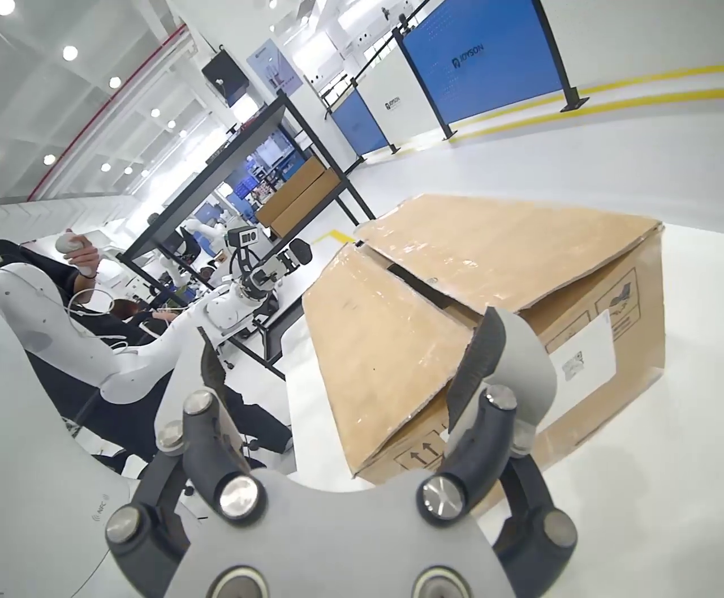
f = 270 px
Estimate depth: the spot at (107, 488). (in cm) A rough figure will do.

About 34 cm.

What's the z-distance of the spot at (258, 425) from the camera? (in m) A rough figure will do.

About 1.14 m.

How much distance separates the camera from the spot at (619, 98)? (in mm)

About 1450 mm.

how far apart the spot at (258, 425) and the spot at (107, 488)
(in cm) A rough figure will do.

About 85 cm.

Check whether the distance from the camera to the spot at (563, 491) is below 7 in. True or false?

False.

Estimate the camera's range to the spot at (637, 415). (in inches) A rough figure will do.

About 9 in.

